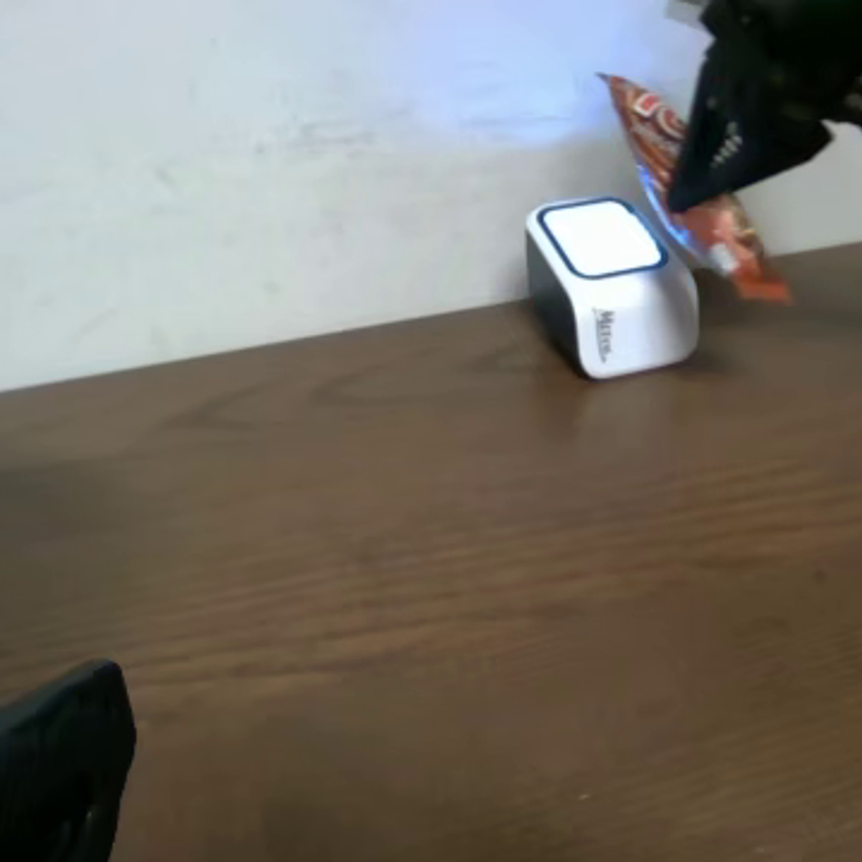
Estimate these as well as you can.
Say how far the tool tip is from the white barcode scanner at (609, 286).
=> About 425 millimetres
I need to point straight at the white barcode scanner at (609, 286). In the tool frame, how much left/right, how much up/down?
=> 68 millimetres right / 62 millimetres down
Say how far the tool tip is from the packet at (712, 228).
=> About 400 millimetres
